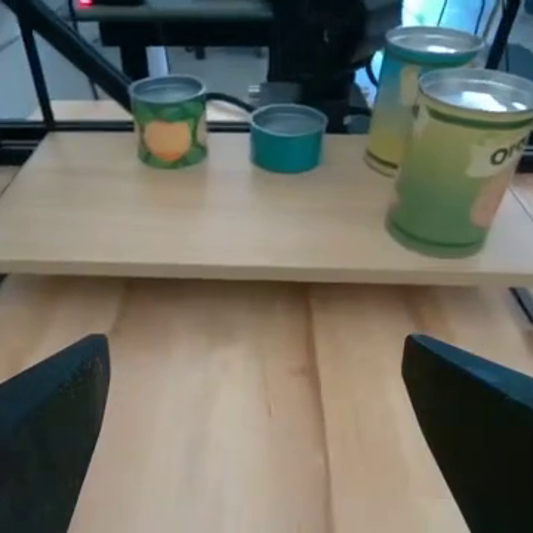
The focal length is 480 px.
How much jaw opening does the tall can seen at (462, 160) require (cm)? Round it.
6

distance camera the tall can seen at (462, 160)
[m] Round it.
0.27

